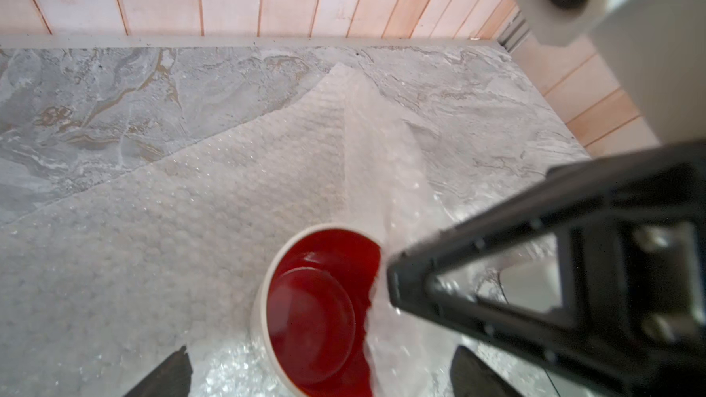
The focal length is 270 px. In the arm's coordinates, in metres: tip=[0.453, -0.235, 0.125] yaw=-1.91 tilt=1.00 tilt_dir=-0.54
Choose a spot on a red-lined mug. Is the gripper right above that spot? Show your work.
Red-lined mug: at (311, 306)
Spot straight below the gripper: (274, 360)
Offset right in the image ≈ 0.026 m
Offset up in the image ≈ 0.035 m
Image right, in the arm's axes = (cos(yaw), sin(yaw)) = (cos(-1.91), sin(-1.91)) = (-0.333, -0.943)
Image up, in the arm's axes = (-sin(yaw), cos(yaw)) = (0.943, -0.333)
Move = offset right * image right + offset up * image up = 0.026 * (-0.333, -0.943) + 0.035 * (0.943, -0.333) = (0.024, -0.036) m
New position = tip + move = (0.453, -0.235) + (0.024, -0.036) = (0.477, -0.271) m
Length of the move = sqrt(0.024^2 + (-0.036)^2) = 0.043 m
Lined up (within 0.02 m)? 0.043 >= 0.02, so no
